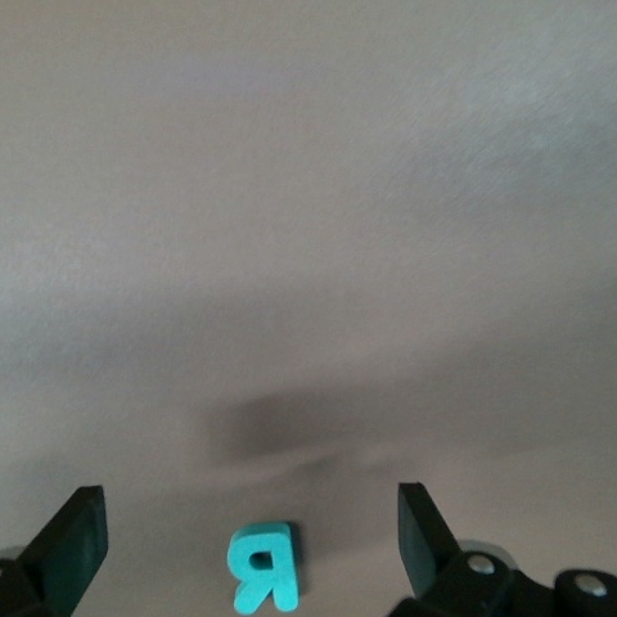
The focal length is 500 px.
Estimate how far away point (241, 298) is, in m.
0.183
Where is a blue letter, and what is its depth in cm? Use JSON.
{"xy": [261, 552], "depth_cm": 19.5}
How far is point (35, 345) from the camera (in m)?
0.190
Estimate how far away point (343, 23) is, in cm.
16.7
